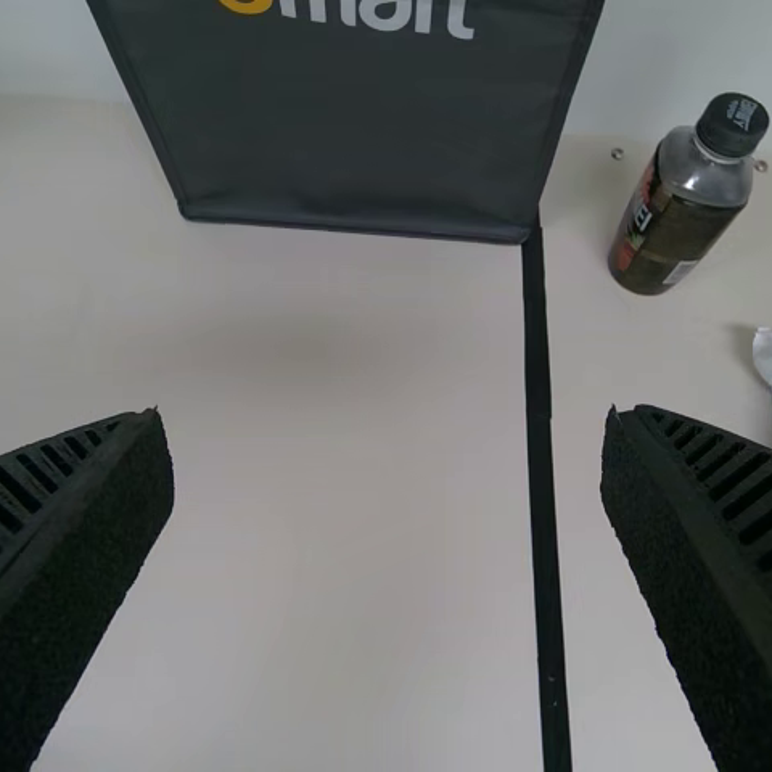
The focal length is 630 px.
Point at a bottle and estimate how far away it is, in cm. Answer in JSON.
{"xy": [697, 180], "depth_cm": 41.5}
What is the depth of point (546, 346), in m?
0.499
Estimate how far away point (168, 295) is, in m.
0.494
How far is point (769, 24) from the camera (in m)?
0.499
